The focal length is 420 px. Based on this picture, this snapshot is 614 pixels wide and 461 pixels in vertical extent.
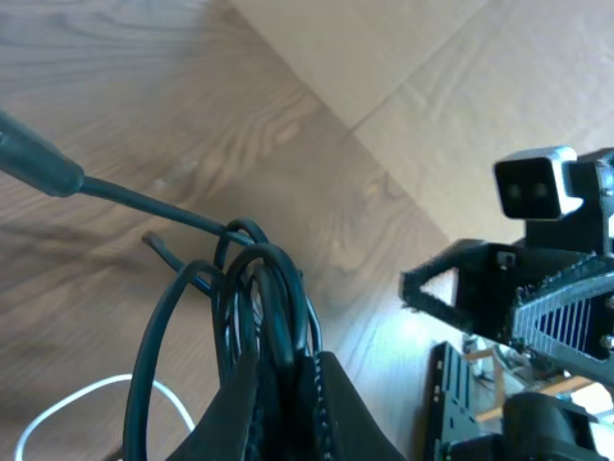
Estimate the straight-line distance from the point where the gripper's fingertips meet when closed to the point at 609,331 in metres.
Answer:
0.198

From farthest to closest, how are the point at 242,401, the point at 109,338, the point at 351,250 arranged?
the point at 351,250 → the point at 109,338 → the point at 242,401

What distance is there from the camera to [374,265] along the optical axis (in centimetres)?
65.3

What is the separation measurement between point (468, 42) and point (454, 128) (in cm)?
15.9

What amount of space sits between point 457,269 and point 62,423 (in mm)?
282

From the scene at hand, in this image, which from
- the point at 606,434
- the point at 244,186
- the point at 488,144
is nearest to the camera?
the point at 606,434

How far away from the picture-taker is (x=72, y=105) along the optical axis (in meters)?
0.422

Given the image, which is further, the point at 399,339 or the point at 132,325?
the point at 399,339

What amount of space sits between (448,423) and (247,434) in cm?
51.4

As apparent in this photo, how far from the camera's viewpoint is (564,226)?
0.266 metres

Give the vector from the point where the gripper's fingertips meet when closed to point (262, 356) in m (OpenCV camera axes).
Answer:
(-0.006, -0.005, 0.000)

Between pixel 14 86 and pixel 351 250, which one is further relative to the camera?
pixel 351 250

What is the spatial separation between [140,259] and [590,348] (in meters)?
0.339

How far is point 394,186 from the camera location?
0.902m

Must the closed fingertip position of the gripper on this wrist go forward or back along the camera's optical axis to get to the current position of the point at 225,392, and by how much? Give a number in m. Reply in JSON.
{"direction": "back", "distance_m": 0.023}

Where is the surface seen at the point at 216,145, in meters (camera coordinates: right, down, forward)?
(-0.121, -0.114, 0.553)

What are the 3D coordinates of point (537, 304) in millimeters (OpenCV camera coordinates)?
(110, 35, 201)

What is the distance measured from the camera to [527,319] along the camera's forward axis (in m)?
0.200

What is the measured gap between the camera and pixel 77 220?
1.155 feet

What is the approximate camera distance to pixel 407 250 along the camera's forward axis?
0.766 metres

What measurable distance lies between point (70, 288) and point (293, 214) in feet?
1.050

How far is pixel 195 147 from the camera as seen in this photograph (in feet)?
1.704

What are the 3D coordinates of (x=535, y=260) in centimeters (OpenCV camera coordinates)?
(13.9, 1.8, 25.6)

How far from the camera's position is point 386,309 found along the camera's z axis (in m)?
0.608

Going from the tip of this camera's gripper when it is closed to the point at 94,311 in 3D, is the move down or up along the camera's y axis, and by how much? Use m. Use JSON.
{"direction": "down", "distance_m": 0.030}

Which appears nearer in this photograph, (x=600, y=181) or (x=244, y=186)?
(x=600, y=181)
